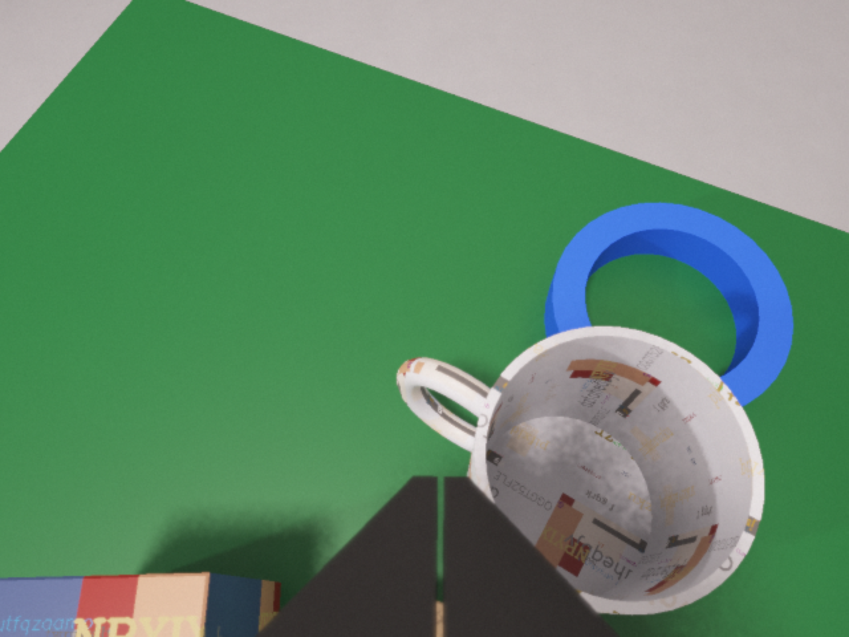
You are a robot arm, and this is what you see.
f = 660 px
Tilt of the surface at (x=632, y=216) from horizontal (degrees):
0°
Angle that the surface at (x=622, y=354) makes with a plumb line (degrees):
0°
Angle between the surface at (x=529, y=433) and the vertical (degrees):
90°
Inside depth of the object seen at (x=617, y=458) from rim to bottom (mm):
95 mm
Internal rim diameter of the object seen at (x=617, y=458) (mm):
76 mm
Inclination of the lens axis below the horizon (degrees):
67°
